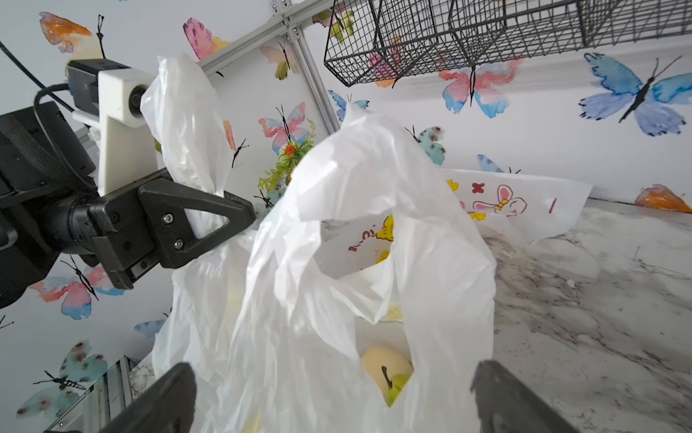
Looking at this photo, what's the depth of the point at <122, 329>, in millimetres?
627mm or so.
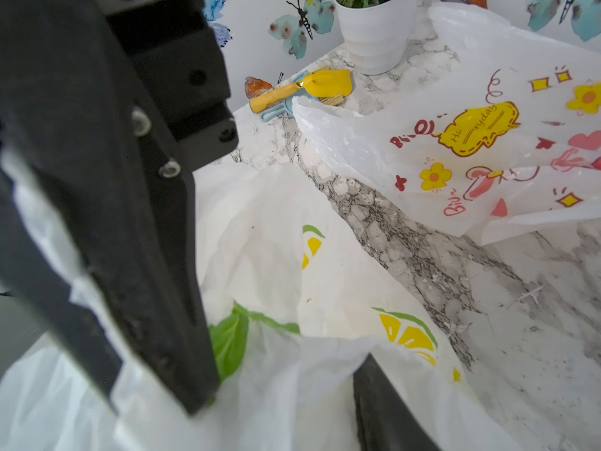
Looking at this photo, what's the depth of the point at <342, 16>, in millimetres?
386mm or so.
